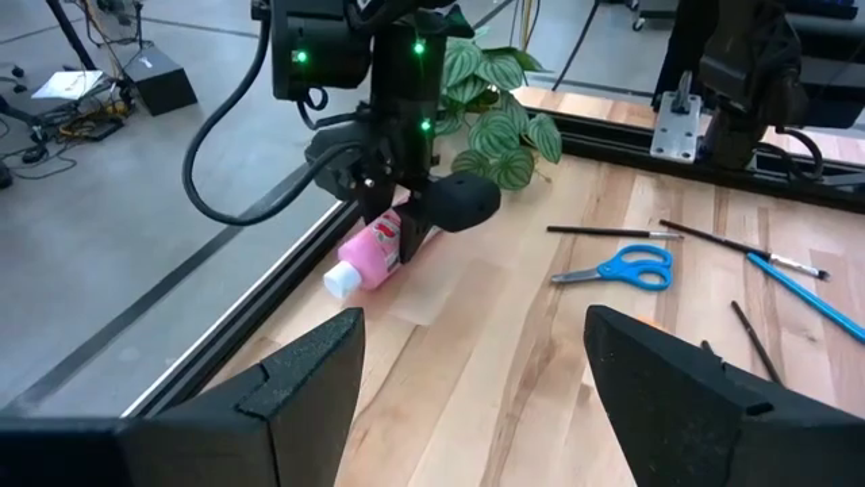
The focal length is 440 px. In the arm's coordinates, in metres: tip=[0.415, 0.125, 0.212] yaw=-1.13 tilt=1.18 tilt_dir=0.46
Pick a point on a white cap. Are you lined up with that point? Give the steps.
White cap: at (343, 277)
Where the gripper would land, going straight down: below the picture
Offset right in the picture ≈ -0.103 m
Offset up in the picture ≈ 0.200 m
Picture right, in the arm's axes = (cos(yaw), sin(yaw)) = (cos(-1.13), sin(-1.13)) = (0.427, -0.904)
Picture up, in the arm's axes = (-sin(yaw), cos(yaw)) = (0.904, 0.427)
Move = offset right · picture right + offset up · picture up = -0.103 · (0.427, -0.904) + 0.200 · (0.904, 0.427) = (0.137, 0.179) m
New position = tip + move = (0.415, 0.125) + (0.137, 0.179) = (0.552, 0.304) m
Length of the move = √(0.137² + 0.179²) = 0.225 m
Lined up (within 0.02 m)? 0.225 ≥ 0.02, so no
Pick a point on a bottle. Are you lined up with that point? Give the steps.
Bottle: at (368, 254)
Where the gripper would land, going straight down: below the picture
Offset right in the picture ≈ -0.081 m
Offset up in the picture ≈ 0.216 m
Picture right, in the arm's axes = (cos(yaw), sin(yaw)) = (cos(-1.13), sin(-1.13)) = (0.427, -0.904)
Picture up, in the arm's axes = (-sin(yaw), cos(yaw)) = (0.904, 0.427)
Move = offset right · picture right + offset up · picture up = -0.081 · (0.427, -0.904) + 0.216 · (0.904, 0.427) = (0.161, 0.165) m
New position = tip + move = (0.415, 0.125) + (0.161, 0.165) = (0.576, 0.290) m
Length of the move = √(0.161² + 0.165²) = 0.231 m
Lined up (within 0.02 m)? 0.231 ≥ 0.02, so no
